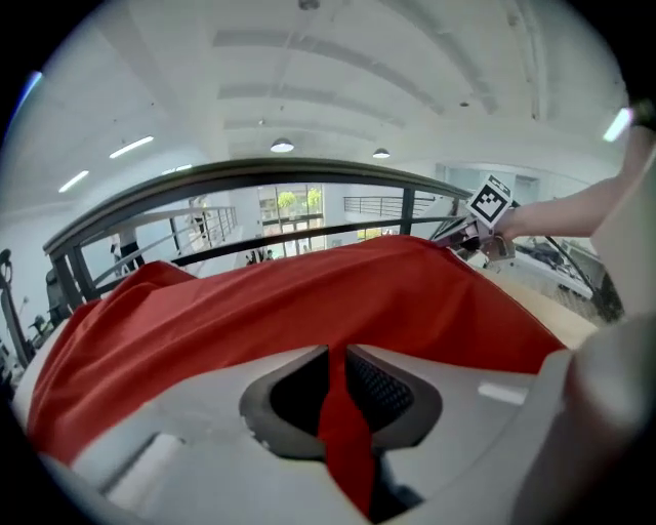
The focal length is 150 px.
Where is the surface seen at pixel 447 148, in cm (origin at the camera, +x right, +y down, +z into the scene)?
(332.3, -356.1, 325.4)

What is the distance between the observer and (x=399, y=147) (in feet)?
14.21

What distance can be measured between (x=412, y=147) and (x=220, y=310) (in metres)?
6.23

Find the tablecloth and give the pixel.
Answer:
(308,296)

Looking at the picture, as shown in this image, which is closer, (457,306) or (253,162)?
(457,306)

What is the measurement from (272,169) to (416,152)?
5.86 meters

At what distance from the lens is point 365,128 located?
13.413ft

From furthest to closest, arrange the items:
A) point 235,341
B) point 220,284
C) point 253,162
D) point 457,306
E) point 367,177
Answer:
point 367,177 → point 253,162 → point 220,284 → point 457,306 → point 235,341

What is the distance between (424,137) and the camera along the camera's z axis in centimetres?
354.6

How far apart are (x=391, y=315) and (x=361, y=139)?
674.2 cm

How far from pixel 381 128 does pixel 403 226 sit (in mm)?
5712

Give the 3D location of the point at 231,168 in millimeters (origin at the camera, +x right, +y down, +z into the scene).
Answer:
(-259, -255, 310)

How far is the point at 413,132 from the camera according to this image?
368.9cm

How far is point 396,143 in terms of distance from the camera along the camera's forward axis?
4.31m

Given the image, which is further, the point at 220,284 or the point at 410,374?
the point at 220,284

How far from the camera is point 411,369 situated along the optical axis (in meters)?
0.07

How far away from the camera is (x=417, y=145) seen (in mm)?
3844

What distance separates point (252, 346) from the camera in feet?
0.47
